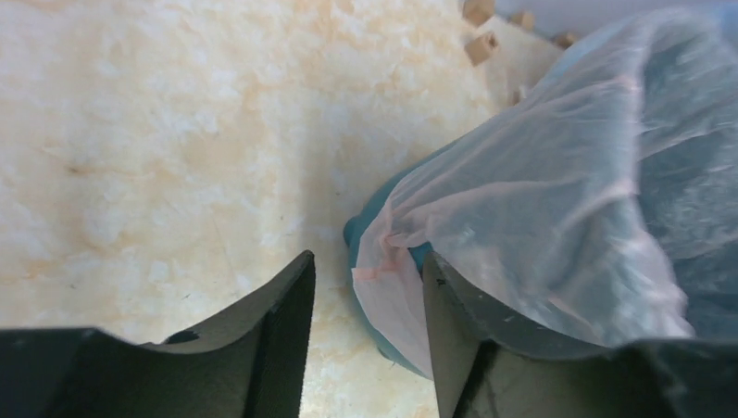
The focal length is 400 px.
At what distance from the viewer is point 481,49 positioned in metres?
0.53

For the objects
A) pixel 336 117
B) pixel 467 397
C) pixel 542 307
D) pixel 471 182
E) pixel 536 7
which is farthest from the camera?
pixel 536 7

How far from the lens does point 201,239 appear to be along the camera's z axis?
32.5 cm

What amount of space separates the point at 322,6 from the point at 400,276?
0.32 meters

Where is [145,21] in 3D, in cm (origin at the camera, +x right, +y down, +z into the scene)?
(-18.8, -15.7, 33.4)

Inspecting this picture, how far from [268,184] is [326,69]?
0.474 ft

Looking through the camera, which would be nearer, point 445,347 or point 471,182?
point 445,347

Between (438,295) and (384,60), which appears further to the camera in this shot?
(384,60)

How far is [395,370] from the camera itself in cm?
39.6

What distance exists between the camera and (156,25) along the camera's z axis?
0.34 meters

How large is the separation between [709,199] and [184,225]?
0.38m

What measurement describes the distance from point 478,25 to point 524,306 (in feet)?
1.66

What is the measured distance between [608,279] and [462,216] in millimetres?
72

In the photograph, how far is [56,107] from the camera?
0.29 meters

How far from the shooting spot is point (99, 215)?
291 millimetres

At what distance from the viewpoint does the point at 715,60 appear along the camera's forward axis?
235 millimetres

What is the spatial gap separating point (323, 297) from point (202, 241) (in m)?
0.12

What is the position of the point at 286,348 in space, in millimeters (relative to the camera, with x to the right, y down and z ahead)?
(-20, 34, 97)

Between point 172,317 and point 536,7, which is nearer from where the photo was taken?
point 172,317

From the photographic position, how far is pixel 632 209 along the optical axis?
0.456 feet

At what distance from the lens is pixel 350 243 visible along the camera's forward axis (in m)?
0.39

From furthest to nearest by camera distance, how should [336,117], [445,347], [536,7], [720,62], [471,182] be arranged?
[536,7] → [336,117] → [720,62] → [471,182] → [445,347]

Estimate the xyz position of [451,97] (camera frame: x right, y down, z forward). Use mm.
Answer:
(105, -142, 510)
